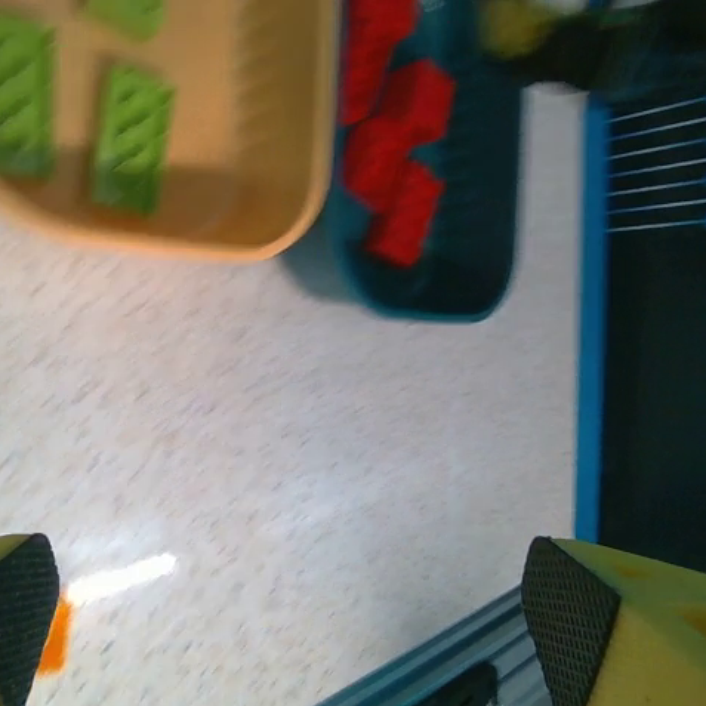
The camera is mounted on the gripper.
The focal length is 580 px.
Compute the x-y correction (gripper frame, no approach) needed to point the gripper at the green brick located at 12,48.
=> 11.7 cm left; 7.9 cm up
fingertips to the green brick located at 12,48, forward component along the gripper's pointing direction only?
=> 20.1 cm
